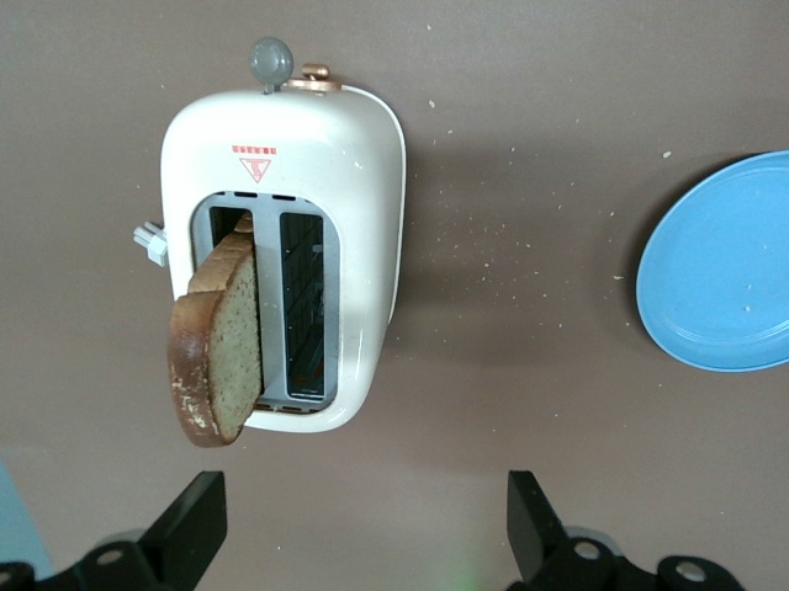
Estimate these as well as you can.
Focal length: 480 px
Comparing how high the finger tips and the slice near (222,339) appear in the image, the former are lower.
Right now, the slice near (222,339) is 12cm from the gripper tips.
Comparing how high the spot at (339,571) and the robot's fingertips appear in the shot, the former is lower.
